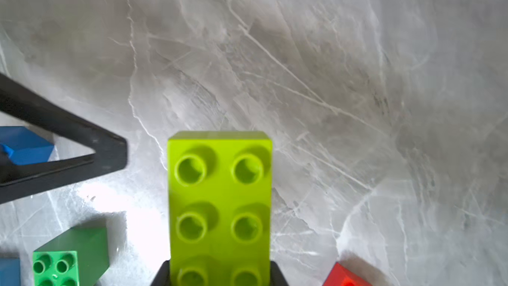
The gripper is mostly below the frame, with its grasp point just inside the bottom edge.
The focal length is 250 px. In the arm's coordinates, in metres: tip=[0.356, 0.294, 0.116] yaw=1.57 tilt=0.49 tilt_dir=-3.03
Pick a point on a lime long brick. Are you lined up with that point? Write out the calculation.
Lime long brick: at (219, 163)
Where the gripper would land: (221, 275)
Offset right in the image ≈ 0.000 m
Offset up in the image ≈ 0.041 m
Image right, in the arm's axes = (cos(yaw), sin(yaw)) = (cos(1.57), sin(1.57)) = (0.001, 1.000)
Image up, in the arm's axes = (-sin(yaw), cos(yaw)) = (-1.000, 0.001)
Move = offset right × image right + offset up × image up = 0.000 × (0.001, 1.000) + 0.041 × (-1.000, 0.001) = (-0.041, 0.000) m
Target = tip + move = (0.356, 0.294) + (-0.041, 0.000) = (0.315, 0.294) m
Length of the move = √((-0.041)² + 0.000²) = 0.041 m
Lined up (within 0.02 m)? 0.041 ≥ 0.02, so no
